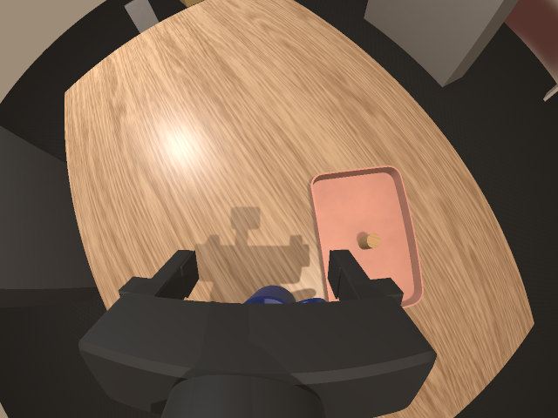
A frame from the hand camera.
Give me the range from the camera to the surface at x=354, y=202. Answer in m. Its depth is about 0.360 m.
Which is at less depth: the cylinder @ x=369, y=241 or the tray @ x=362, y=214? The cylinder, I think.
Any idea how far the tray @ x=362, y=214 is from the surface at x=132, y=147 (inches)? I get 17.6 in.
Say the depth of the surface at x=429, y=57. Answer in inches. Somewhere near 46.1 in.
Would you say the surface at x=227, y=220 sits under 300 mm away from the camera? No
